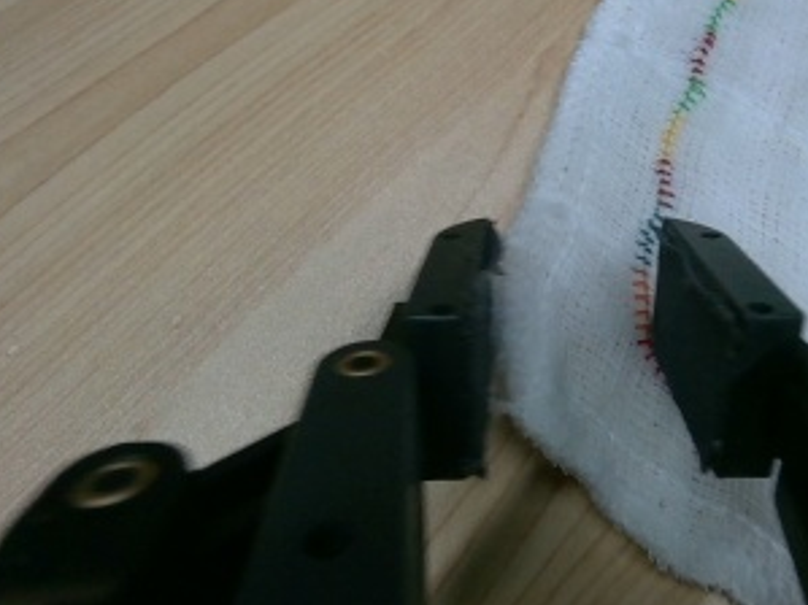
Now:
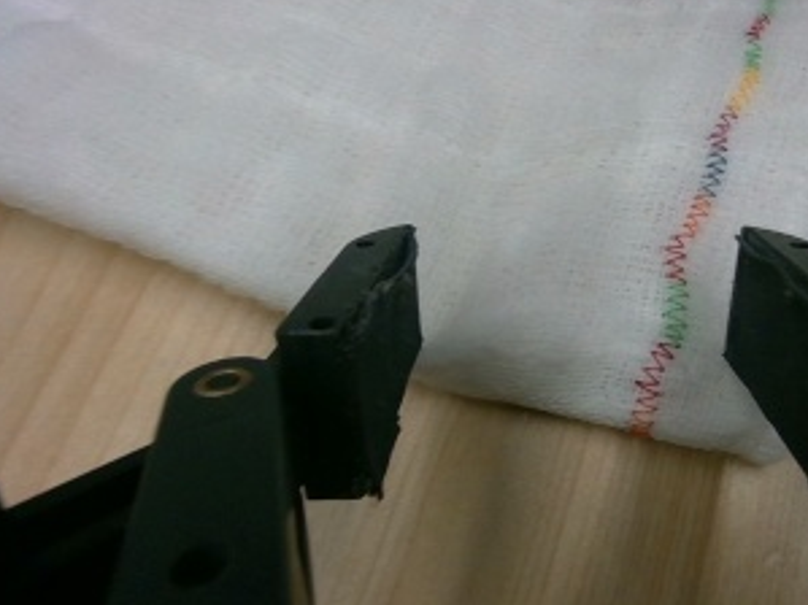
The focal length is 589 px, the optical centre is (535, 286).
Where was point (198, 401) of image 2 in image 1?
on the gripper
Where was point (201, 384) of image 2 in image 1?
on the gripper
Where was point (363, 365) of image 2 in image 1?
on the gripper
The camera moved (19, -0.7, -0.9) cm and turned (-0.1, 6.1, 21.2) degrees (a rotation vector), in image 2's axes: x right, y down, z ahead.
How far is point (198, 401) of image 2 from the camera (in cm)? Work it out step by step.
In image 1: it moves with the camera, so can't triangulate
Depth by eye ≈ 6.5 cm
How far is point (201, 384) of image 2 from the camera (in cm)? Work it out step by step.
In image 1: it moves with the camera, so can't triangulate
Depth by eye ≈ 6.8 cm
